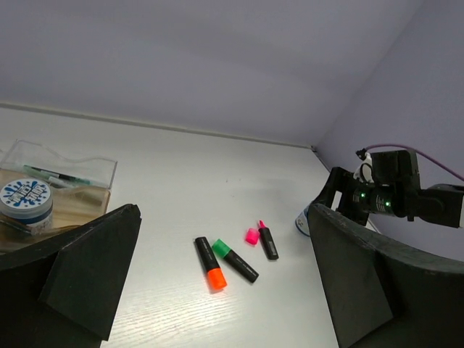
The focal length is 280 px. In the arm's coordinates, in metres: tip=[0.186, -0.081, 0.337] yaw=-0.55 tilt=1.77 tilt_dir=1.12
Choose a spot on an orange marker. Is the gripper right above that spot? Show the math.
Orange marker: pixel (212, 267)
Spot straight below the gripper: below the picture
Offset right in the picture ≈ 0.101 m
Offset up in the picture ≈ 0.190 m
Picture right, in the arm's axes = (cos(yaw), sin(yaw)) = (cos(-0.55), sin(-0.55)) = (0.853, -0.523)
Picture up, in the arm's axes = (-sin(yaw), cos(yaw)) = (0.523, 0.853)
Move = offset right × picture right + offset up × picture up = 0.101 × (0.853, -0.523) + 0.190 × (0.523, 0.853) = (0.186, 0.109) m
Target = tip + move = (0.186, -0.081) + (0.186, 0.109) = (0.372, 0.028) m
Length of the move = √(0.186² + 0.109²) = 0.216 m
Lined up (within 0.02 m)? 0.216 ≥ 0.02, so no
